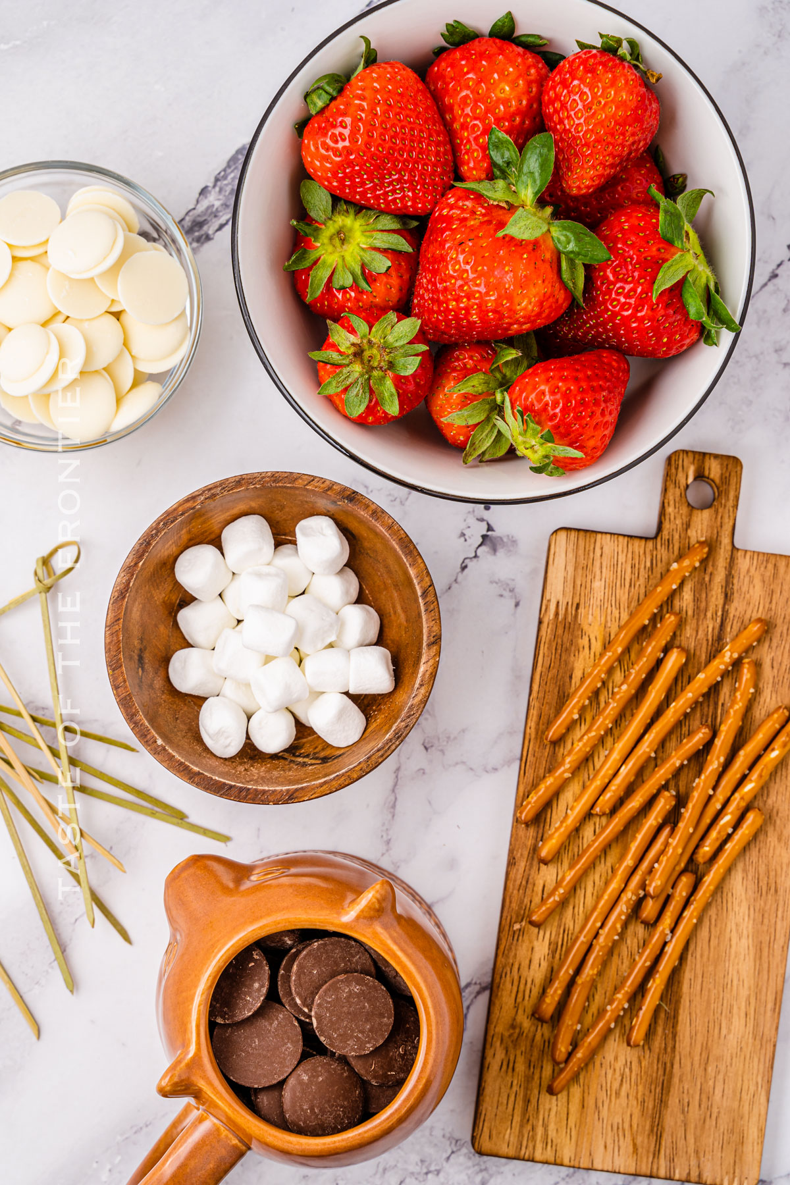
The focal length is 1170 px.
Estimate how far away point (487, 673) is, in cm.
35.6
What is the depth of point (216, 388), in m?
0.35
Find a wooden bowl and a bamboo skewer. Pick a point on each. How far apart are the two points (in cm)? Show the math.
Wooden bowl: pixel (161, 636), depth: about 33.2 cm
Bamboo skewer: pixel (60, 737), depth: about 34.4 cm
Gap in the image plane: about 4.4 cm
Depth gap = 34.4 - 33.2 = 1.2 cm
Straight-line distance = sqrt(gap in the image plane^2 + depth gap^2) = sqrt(4.4^2 + 1.2^2) = 4.6 cm
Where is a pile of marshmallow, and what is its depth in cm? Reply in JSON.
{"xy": [276, 638], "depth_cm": 31.7}
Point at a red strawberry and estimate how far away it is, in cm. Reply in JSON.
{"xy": [500, 251], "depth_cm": 27.0}
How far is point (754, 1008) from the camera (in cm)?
34.9
